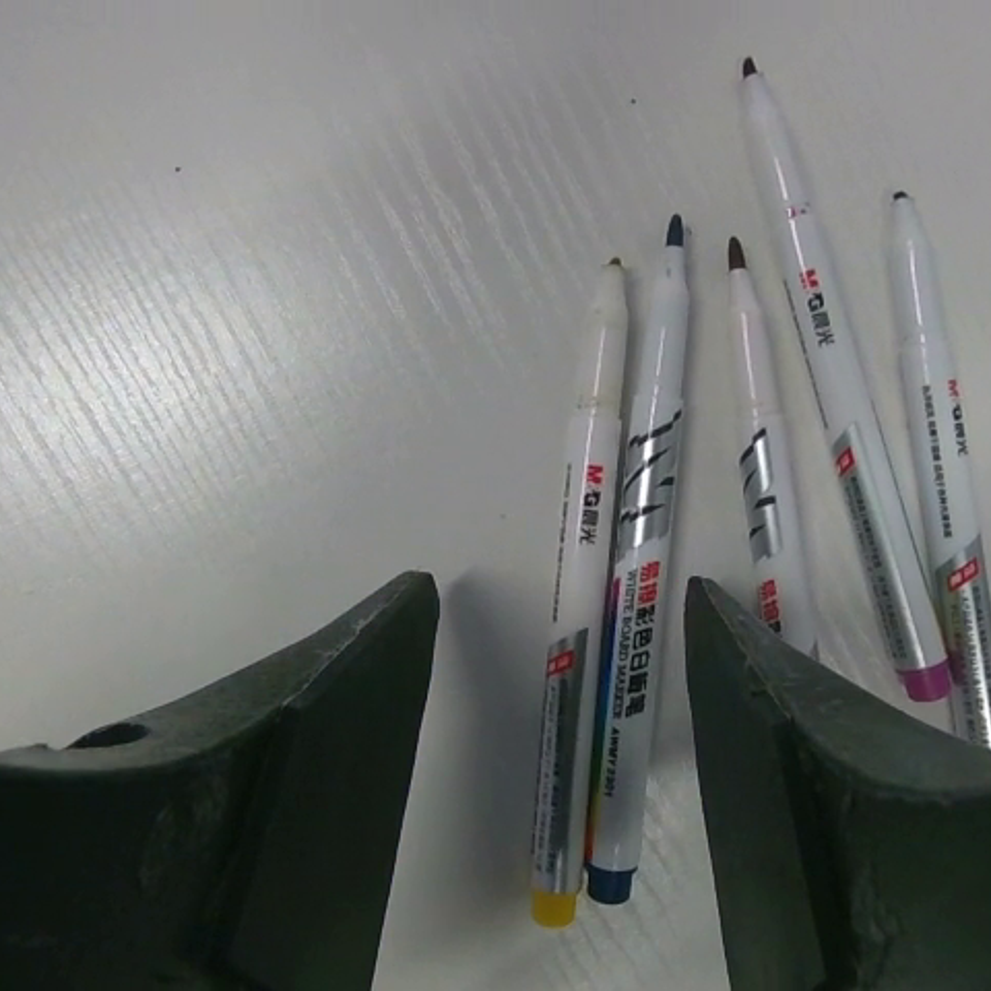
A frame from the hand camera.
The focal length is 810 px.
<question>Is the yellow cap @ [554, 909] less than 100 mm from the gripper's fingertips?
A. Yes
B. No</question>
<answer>A.</answer>
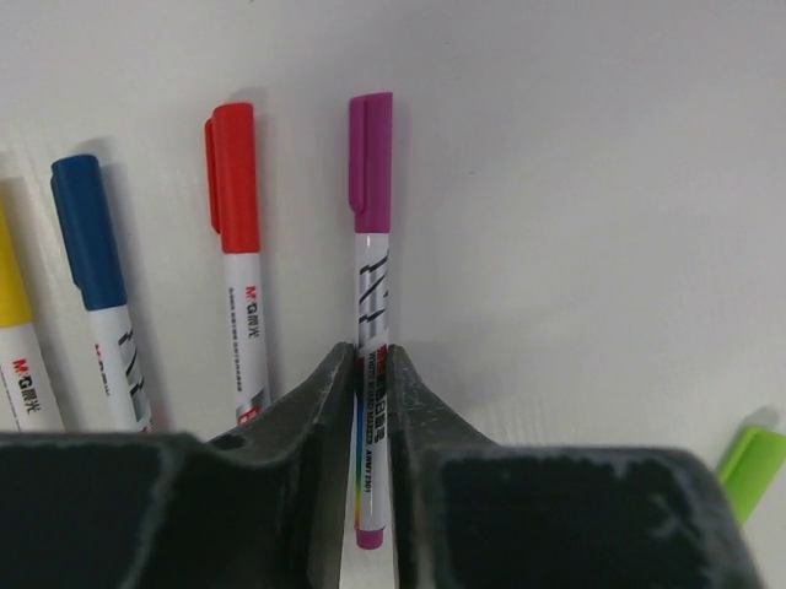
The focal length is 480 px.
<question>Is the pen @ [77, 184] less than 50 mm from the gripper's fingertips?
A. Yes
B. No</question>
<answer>B.</answer>
